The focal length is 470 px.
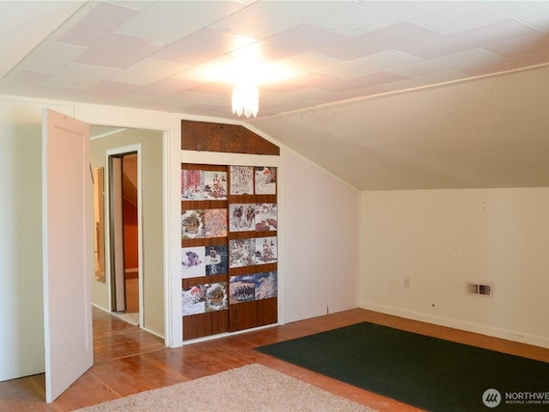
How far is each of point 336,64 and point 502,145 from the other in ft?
5.52

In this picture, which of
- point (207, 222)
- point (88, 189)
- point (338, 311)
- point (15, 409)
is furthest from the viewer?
point (338, 311)

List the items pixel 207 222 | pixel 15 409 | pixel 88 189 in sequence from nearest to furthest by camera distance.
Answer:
pixel 15 409
pixel 88 189
pixel 207 222

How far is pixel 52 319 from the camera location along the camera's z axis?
10.2 feet

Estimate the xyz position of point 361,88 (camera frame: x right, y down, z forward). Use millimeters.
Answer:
(604, -819, 3302)

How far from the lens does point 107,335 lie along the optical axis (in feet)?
15.2

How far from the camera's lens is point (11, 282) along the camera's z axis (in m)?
3.45

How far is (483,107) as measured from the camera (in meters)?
3.22

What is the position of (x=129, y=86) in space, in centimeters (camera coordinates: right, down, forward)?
(-100, -83, 324)

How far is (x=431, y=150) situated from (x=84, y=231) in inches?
115

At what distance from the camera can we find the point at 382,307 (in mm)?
5487

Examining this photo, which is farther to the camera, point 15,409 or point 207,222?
point 207,222

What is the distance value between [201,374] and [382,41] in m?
2.64

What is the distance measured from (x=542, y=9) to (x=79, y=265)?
3.29 meters

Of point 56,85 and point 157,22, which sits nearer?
point 157,22

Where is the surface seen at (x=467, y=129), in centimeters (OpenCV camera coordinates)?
(143, -57, 354)

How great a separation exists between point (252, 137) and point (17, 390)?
293 cm

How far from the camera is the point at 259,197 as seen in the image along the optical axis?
4.77 m

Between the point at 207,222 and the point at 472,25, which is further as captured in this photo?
the point at 207,222

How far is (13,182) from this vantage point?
347 cm

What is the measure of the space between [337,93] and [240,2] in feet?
5.58

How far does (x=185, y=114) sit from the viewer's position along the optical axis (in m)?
4.25

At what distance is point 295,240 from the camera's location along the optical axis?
16.6 feet
